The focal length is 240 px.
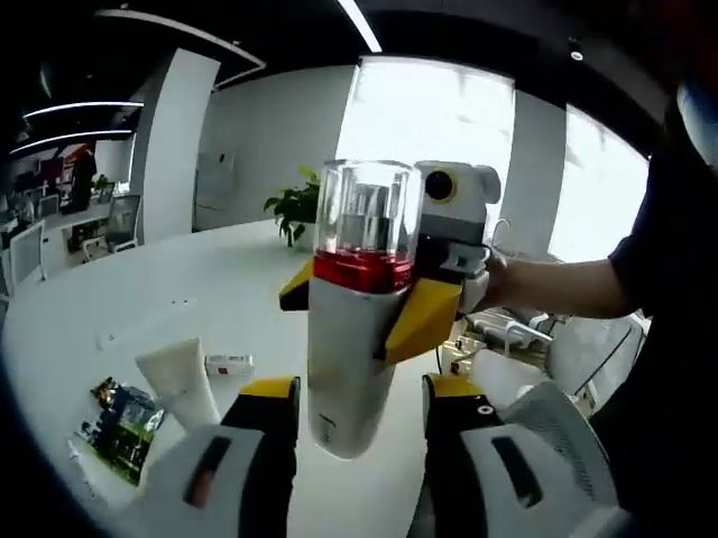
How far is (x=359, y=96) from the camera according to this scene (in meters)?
2.13

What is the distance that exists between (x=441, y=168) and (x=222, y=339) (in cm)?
45.7

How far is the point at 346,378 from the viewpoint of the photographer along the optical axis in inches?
3.70

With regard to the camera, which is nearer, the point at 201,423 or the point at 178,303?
the point at 201,423

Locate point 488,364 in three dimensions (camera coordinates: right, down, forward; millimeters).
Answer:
(594, 456, 947)

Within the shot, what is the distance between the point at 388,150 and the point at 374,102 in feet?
2.01

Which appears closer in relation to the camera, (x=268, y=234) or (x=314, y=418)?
(x=314, y=418)

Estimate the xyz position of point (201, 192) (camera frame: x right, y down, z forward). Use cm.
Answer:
(-245.3, -116.3, 283.0)

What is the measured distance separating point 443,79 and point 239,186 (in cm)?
285.2

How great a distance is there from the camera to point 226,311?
478mm

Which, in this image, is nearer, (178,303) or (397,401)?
(397,401)

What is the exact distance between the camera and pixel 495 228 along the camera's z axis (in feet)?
6.75

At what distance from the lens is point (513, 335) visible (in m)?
1.24

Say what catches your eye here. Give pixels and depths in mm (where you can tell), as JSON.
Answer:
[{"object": "white table", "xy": [167, 280], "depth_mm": 516}, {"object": "white tube", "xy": [180, 381], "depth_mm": 128}, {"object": "dark printed packet", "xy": [122, 425]}, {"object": "potted plant", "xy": [296, 207], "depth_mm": 926}, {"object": "white bottle", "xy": [350, 336], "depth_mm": 89}]

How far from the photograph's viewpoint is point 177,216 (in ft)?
7.11

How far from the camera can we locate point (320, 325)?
0.309 ft

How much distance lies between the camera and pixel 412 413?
32.2 centimetres

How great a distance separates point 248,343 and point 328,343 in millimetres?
388
